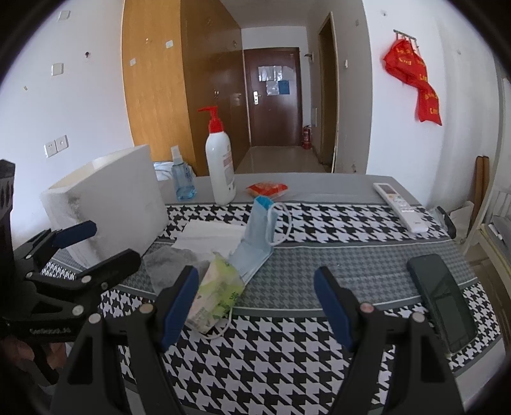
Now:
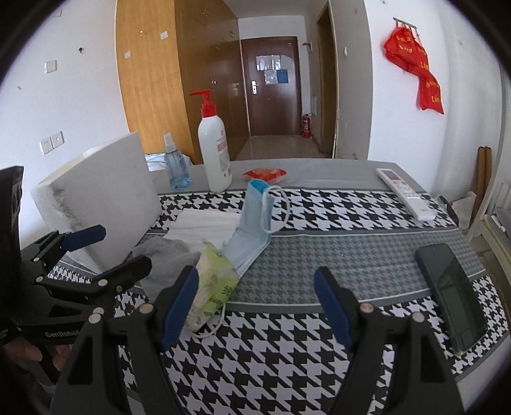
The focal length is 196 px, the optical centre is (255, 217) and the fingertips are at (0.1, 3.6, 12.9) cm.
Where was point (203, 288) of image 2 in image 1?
[212, 294]
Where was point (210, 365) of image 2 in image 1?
[218, 363]
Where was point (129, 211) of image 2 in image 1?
[138, 220]
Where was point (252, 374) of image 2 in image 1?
[257, 371]
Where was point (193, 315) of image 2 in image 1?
[203, 318]
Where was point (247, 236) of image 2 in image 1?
[252, 247]
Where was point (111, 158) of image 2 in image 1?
[123, 169]
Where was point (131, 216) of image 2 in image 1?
[140, 225]
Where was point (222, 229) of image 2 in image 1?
[228, 240]
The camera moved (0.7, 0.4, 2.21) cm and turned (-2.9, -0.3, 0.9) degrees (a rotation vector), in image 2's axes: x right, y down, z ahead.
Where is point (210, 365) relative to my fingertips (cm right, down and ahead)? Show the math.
Match in image 1: (218, 363)
Lens distortion: noticeable, but triangulation still works here
Without the rotation = (218, 363) rotated by (2.9, 0.3, -0.9) degrees = (222, 349)
Shift in y = 349 - 365 = -16 px
Pixels from centre = 349 - 217 = 132 px
Depth = (focal length × move down - pixels from centre × move ahead) / shift = (196 × 0.4 - 132 × 2.21) / (-16) = (78.4 - 291.72) / (-16) = -213.32 / (-16) = 13.3 cm
Right of the camera ≈ -4.1 cm
Down from the camera ≈ 13.1 cm
Offset = (right, down, depth) - fingertips = (-4.1, 13.1, 13.3) - (0.1, 3.6, 12.9) = (-4.2, 9.5, 0.4) cm
Would the fingertips close on that exact spot? no
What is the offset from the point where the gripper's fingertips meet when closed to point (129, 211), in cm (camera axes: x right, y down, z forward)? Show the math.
Match in image 1: (138, 220)
Lens distortion: too large to triangulate
Depth ≈ 25.5 cm
Right of the camera ≈ -19.3 cm
Down from the camera ≈ -0.9 cm
Offset = (right, down, depth) - fingertips = (-19.3, -0.9, 25.5) - (0.1, 3.6, 12.9) = (-19.4, -4.5, 12.6) cm
Would the fingertips close on that exact spot? no
